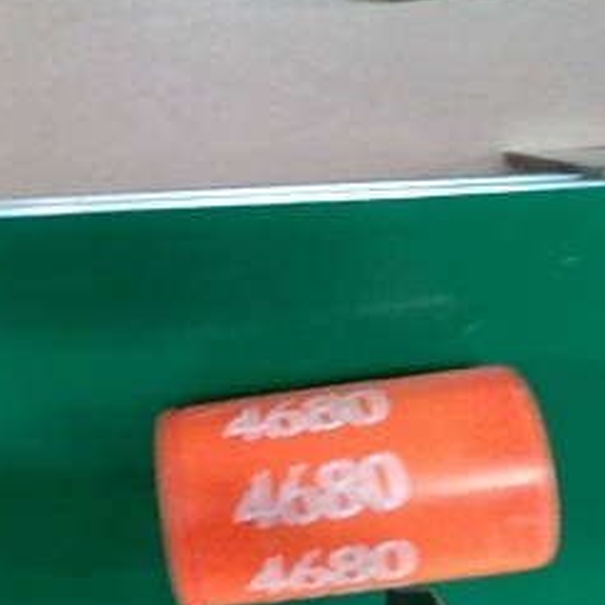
**Question:** Give the true size of the orange cylinder at (378, 484) along its longest axis.
a) 8.4 cm
b) 2.1 cm
c) 16.8 cm
d) 4.2 cm
**Answer:** a)

**Question:** Width of the orange cylinder at (378, 484) please.
a) 12.2 cm
b) 20.1 cm
c) 4.5 cm
d) 7.4 cm
**Answer:** c)

**Question:** i need the depth for the orange cylinder at (378, 484)
a) 20.5 cm
b) 29.4 cm
**Answer:** a)

